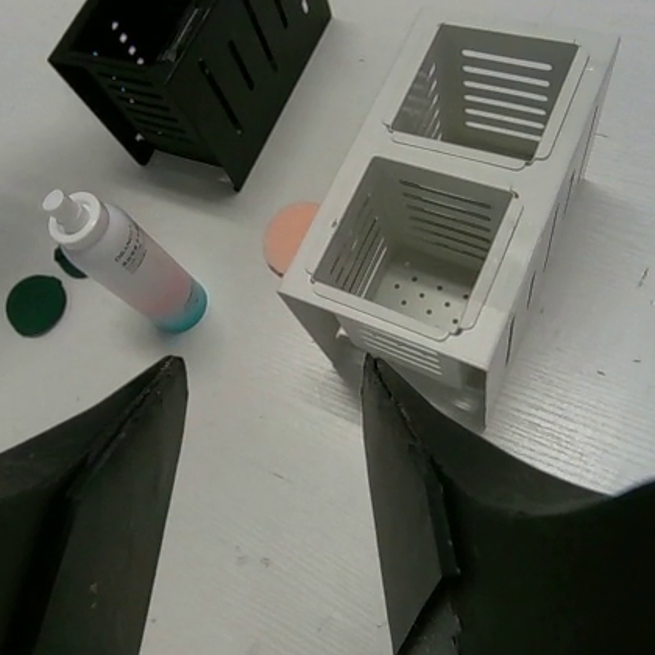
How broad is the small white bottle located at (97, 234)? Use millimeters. Approximately 41 millimeters
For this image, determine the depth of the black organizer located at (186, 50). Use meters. Approximately 0.386 meters
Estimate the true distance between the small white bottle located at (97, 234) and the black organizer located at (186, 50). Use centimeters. Approximately 13.5 centimeters
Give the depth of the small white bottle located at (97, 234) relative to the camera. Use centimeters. Approximately 34.6 centimeters
